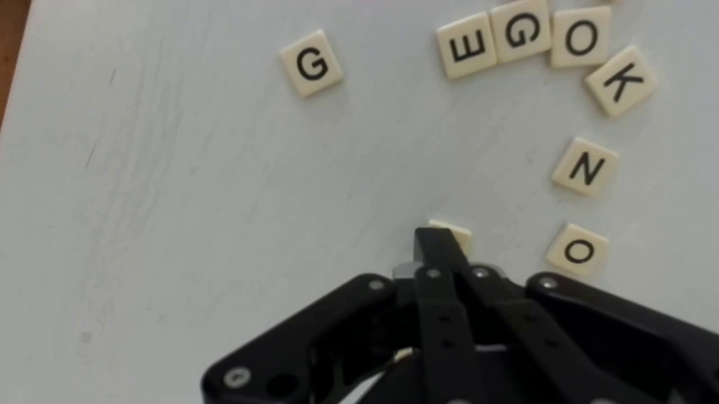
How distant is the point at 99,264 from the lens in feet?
0.642

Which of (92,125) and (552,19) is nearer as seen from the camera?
(552,19)

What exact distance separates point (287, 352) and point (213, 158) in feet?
0.349

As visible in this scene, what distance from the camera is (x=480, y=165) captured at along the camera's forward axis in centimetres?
16.6

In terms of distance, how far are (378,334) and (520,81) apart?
105 millimetres

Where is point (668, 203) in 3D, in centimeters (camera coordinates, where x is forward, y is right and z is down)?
(16.6, 12.3, -0.1)

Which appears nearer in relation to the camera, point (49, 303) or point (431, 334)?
point (431, 334)

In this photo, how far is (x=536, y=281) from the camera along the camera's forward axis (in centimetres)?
12.2

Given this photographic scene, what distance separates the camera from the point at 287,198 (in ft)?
0.581

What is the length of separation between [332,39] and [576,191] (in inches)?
4.47

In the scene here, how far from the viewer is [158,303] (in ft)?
0.660

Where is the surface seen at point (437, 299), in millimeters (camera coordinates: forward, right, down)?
(107, 20, 25)

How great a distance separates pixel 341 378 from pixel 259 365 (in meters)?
0.028

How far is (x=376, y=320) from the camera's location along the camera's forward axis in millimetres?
118

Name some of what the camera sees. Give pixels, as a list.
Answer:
- tile (404, 354)

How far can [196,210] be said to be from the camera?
18.2 centimetres

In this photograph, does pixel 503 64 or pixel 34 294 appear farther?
pixel 34 294

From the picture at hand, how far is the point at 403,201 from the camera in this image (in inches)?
6.83
